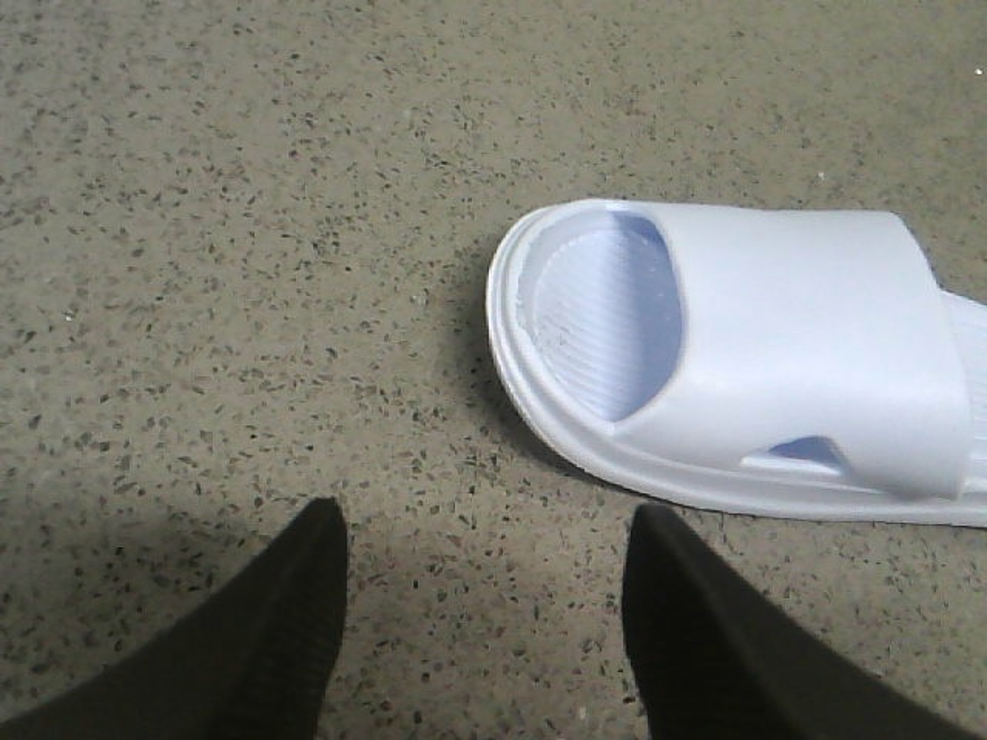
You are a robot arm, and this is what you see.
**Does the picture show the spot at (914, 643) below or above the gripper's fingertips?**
below

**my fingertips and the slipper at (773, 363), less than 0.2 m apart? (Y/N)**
Y

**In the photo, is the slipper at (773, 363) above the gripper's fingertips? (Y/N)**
Y

